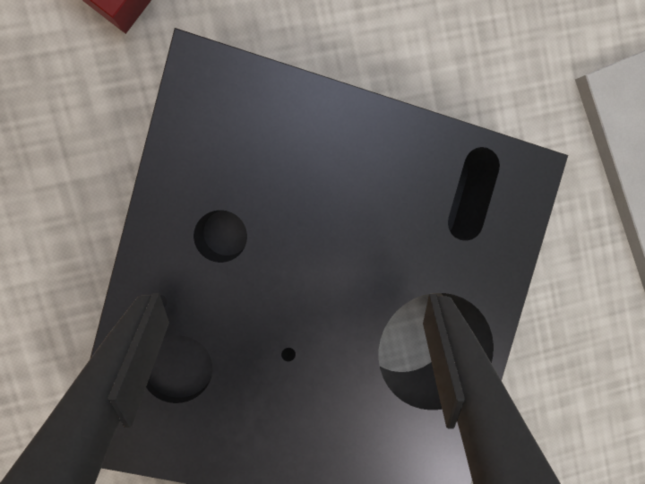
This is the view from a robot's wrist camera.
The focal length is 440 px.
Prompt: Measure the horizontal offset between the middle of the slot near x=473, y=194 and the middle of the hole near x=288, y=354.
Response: About 9.9 centimetres.

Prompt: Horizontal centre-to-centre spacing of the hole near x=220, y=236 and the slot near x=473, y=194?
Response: About 10.3 centimetres.

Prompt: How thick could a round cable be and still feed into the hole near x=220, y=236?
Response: About 2.0 centimetres.

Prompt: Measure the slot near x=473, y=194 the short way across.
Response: About 1.5 centimetres.

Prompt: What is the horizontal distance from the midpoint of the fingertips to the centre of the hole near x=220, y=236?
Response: About 3.6 centimetres.

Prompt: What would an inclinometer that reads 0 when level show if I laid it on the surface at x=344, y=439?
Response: About 0 deg.

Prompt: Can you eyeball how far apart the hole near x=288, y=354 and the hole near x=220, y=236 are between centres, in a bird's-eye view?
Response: About 5.4 centimetres.

